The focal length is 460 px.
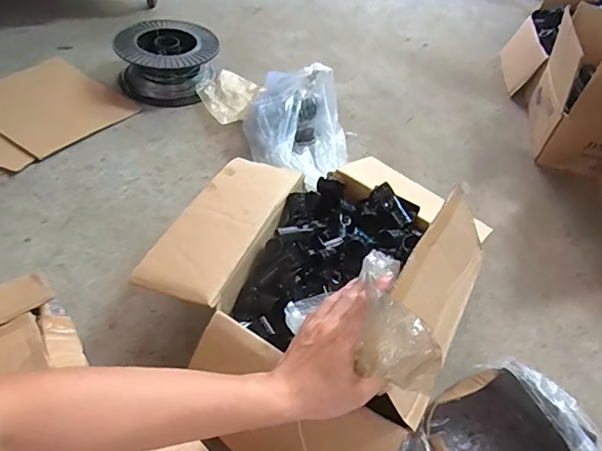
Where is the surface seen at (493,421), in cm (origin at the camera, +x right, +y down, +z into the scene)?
(27.4, 27.8, 66.1)

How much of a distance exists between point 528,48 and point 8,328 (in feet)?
4.493

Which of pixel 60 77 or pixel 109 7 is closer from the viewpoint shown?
pixel 60 77

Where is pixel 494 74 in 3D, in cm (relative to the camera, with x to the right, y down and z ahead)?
(57.5, -44.9, 137.8)

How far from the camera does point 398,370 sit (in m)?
0.430

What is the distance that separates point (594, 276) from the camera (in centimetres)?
89.1

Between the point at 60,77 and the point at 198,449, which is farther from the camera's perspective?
the point at 60,77

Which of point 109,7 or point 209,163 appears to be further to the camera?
point 109,7

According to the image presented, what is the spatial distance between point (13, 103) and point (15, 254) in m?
0.443

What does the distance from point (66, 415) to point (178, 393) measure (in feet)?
0.270

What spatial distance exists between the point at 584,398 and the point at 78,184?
956 mm

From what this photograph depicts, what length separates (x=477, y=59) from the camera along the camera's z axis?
1.426 metres

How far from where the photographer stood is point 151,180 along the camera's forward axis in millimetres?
929

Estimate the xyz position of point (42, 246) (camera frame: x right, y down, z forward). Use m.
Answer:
(-0.443, 0.036, 0.795)

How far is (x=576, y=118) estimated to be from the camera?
100.3 cm

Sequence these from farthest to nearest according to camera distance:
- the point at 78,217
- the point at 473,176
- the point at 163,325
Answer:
the point at 473,176
the point at 78,217
the point at 163,325

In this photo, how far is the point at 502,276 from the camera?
857 millimetres

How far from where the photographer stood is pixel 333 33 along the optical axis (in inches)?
57.75

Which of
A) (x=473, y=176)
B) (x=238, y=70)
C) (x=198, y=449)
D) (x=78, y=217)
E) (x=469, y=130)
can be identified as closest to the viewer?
(x=198, y=449)

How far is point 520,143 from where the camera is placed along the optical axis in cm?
116.1

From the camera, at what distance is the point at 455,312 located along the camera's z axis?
62.3 cm

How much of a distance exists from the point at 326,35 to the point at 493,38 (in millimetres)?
563

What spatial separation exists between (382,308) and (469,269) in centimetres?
25.7
